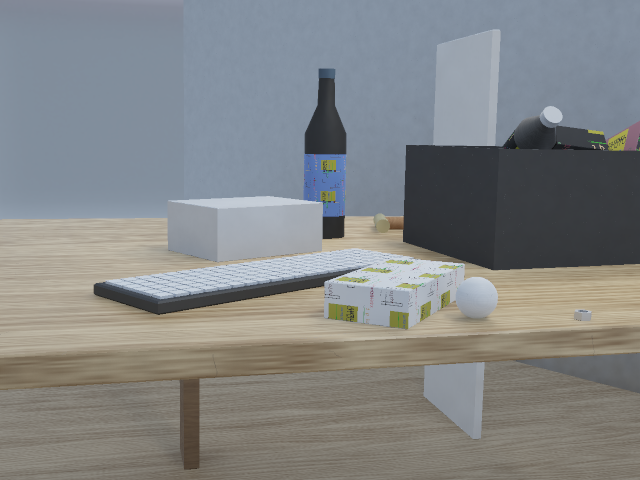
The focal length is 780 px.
From this vantage point, how far off is the box at (x=244, y=227)?
Options: 26.8 cm | 55.3 cm | 114.2 cm | 235.8 cm
114.2 cm
Range to the keyboard at (x=235, y=281)?
Options: 88.8 cm | 9.2 cm | 19.6 cm | 41.8 cm
88.8 cm
Quick one: the ball at (x=476, y=297) nearer the lens than the bottle at (x=326, y=158)?
Options: Yes | No
Yes
What distance is pixel (x=260, y=188) from the camera at?
Options: 246.5 cm | 535.6 cm
535.6 cm
